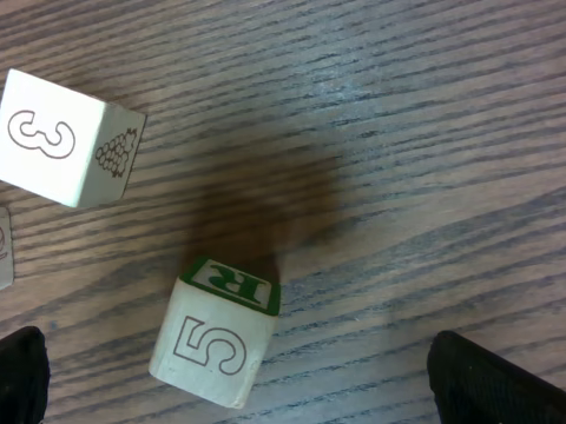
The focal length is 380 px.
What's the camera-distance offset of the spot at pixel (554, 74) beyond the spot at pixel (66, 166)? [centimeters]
Around 2.4 cm.
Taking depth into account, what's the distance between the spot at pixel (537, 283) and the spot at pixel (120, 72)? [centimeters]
Around 15.3 cm.
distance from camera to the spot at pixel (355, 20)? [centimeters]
Around 12.1 cm.
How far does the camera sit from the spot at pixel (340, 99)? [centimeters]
Around 12.4 cm.
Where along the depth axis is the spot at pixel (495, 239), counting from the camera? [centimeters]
Around 12.9 cm.
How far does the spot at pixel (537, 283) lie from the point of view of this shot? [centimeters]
Around 13.0 cm.
